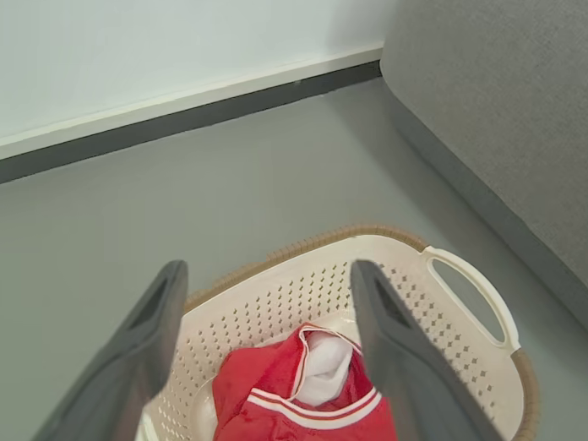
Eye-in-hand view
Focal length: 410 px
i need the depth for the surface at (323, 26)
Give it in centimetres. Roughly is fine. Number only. 68
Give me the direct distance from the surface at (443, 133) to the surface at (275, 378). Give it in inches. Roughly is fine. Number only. 14
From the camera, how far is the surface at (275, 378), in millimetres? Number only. 404
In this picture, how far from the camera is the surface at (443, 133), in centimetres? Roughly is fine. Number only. 54
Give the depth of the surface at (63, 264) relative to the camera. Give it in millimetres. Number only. 508
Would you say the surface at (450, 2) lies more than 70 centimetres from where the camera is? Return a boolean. false
